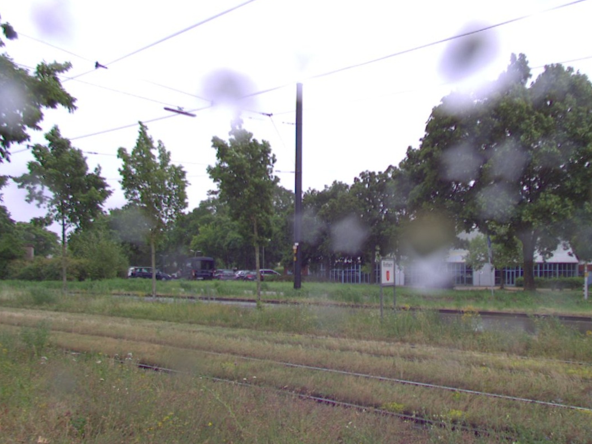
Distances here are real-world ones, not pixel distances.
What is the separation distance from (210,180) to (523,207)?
16080 millimetres

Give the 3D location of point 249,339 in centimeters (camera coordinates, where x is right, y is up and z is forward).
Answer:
(-91, -228, 1118)

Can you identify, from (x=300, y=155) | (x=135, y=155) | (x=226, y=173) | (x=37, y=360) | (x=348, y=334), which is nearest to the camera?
(x=37, y=360)

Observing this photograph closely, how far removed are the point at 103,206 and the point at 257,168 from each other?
10201 mm

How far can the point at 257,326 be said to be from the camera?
47.4 ft

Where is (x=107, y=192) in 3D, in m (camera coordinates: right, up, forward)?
(-8.33, 1.27, 25.81)

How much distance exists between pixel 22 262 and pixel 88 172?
90.1 feet

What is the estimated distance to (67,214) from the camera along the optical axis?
24.3m

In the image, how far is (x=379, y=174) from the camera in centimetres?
4718

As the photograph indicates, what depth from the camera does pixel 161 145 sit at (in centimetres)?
2100

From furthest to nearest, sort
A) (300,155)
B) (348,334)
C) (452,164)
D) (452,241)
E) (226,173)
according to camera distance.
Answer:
(452,241), (300,155), (452,164), (226,173), (348,334)

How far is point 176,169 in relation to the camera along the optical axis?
71.1 ft

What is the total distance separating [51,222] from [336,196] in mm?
31911

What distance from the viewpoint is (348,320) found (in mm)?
14187

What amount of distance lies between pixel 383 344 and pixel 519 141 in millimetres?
20731

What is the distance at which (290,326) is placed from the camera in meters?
14.3

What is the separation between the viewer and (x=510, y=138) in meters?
26.7

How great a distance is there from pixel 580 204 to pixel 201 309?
2015 cm

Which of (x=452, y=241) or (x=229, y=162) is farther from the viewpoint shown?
(x=452, y=241)

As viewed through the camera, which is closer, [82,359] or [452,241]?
[82,359]

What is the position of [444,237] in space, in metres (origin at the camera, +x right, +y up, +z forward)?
(9.19, -0.96, 34.33)

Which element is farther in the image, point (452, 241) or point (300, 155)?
point (452, 241)

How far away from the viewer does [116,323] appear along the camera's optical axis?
52.9ft
